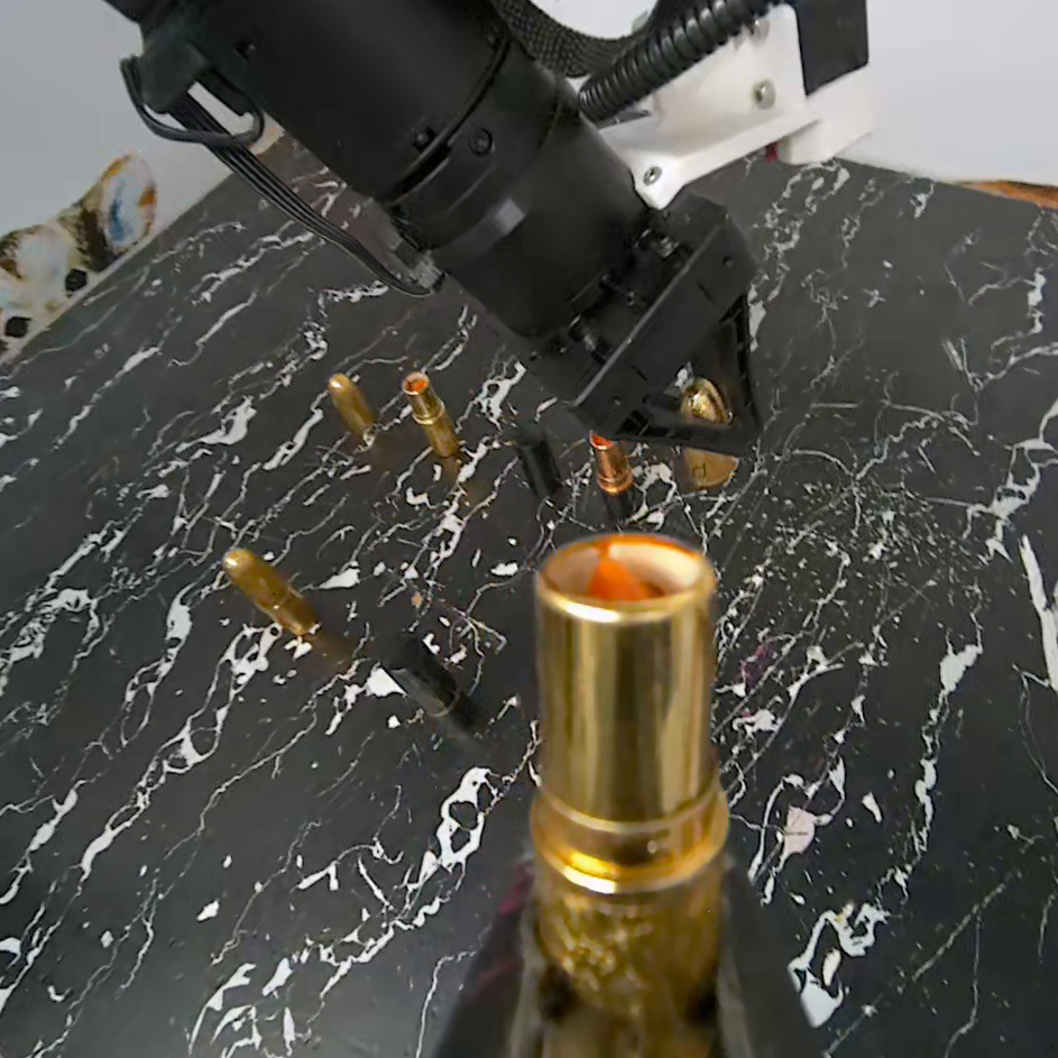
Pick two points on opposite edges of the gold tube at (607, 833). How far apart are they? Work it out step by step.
Real size ≈ 1.8 cm
Endpoints: (533, 833), (726, 833)
Size in the image = 726 - 533 = 193 px
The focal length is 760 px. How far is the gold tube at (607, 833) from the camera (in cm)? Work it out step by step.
Distance = focal length * real size / size in the image = 760 * 1.8 / 193 = 7.1 cm
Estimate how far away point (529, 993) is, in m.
0.068
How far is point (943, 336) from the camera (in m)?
0.490
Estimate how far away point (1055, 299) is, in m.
0.495
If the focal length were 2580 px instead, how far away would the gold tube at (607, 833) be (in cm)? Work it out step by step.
Distance = focal length * real size / size in the image = 2580 * 1.8 / 193 = 24.1 cm
